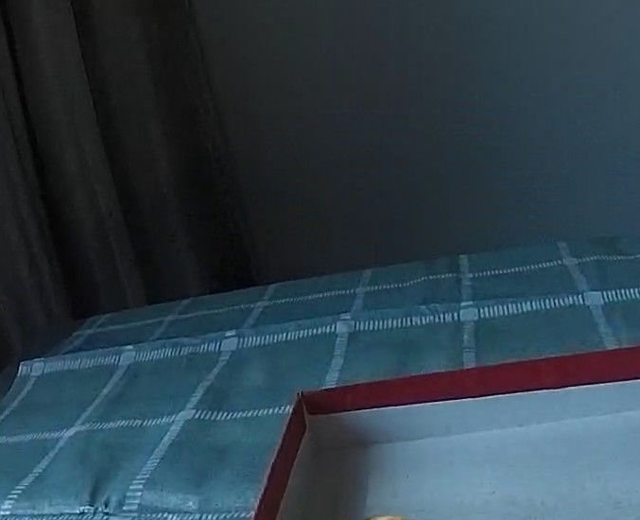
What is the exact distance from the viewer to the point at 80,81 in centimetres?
98.8

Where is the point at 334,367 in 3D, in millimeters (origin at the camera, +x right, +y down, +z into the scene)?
(9, 71, 464)

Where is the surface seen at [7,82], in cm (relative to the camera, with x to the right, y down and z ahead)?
(-42.9, -25.6, 88.5)

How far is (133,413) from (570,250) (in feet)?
1.289

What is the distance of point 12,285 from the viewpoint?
849 mm

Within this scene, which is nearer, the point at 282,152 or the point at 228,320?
the point at 228,320

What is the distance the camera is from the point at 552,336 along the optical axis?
1.436 feet

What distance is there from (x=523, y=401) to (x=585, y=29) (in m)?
0.910

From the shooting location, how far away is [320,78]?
125.7cm

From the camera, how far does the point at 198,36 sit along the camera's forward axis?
1.305m

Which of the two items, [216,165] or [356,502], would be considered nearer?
[356,502]

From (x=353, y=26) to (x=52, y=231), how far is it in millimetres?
613

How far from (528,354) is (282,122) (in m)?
0.964

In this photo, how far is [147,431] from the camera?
0.425 metres

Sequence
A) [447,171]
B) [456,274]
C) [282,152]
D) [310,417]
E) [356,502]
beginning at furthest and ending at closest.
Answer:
[282,152] > [447,171] > [456,274] > [310,417] > [356,502]

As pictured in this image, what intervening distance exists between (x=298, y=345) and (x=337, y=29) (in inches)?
33.64

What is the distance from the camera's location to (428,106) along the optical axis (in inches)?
47.35

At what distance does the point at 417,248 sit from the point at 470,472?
99.9cm

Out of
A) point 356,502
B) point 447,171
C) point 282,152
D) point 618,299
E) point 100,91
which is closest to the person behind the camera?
point 356,502

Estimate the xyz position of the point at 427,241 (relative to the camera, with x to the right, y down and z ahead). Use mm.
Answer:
(196, -36, 1286)

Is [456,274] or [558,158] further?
[558,158]

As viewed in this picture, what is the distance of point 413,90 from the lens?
1.202 metres

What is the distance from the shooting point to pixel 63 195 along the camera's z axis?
0.982 m
